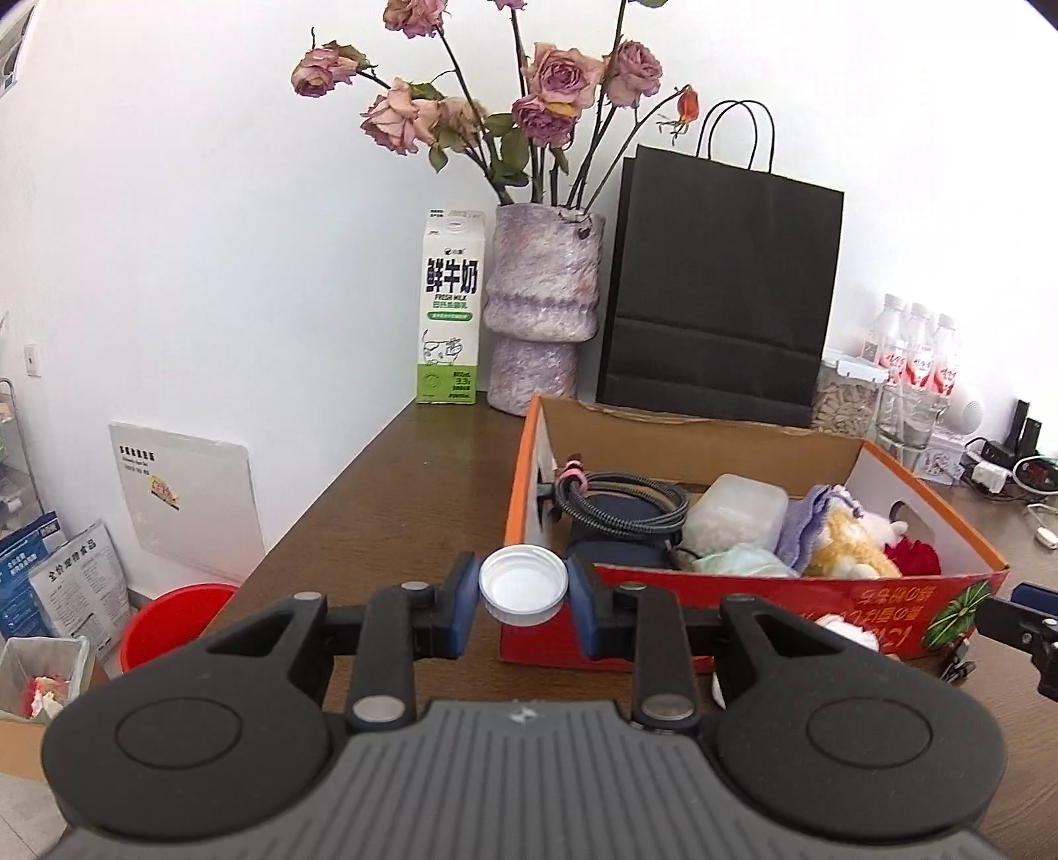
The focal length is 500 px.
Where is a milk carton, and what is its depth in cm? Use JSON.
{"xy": [453, 243], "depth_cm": 52.3}
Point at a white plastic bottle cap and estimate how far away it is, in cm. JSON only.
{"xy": [523, 580], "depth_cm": 14.3}
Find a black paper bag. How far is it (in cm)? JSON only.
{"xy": [725, 258], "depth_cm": 48.6}
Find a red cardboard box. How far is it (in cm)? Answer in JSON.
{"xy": [688, 452], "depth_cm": 41.8}
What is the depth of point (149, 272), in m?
0.67
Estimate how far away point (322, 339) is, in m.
0.68
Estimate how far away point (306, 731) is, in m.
0.05
